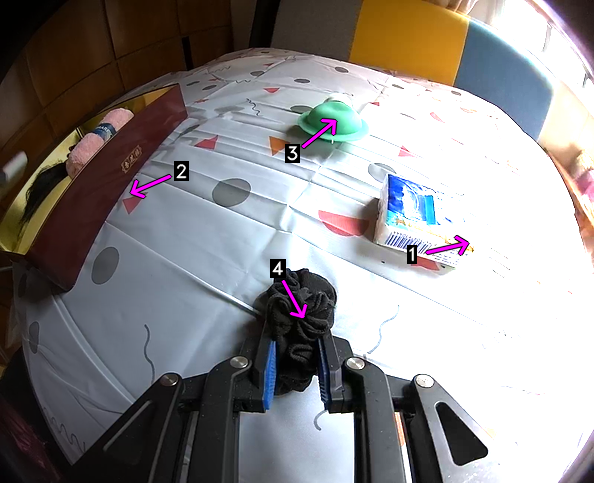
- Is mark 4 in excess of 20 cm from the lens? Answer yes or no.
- no
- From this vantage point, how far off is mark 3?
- 18.5 cm
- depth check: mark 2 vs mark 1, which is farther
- mark 2
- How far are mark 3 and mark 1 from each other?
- 15.6 cm
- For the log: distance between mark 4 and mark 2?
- 19.1 cm
